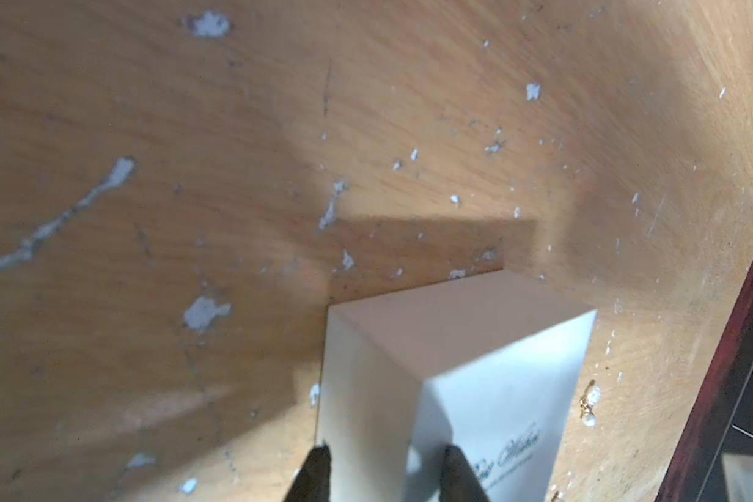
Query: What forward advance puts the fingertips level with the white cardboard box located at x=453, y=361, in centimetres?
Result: 0.5
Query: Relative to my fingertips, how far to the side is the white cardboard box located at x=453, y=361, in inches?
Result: 0.7 to the right
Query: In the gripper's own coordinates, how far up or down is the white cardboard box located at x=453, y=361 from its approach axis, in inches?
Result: 0.9 up
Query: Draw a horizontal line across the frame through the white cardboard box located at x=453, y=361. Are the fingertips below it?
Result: yes
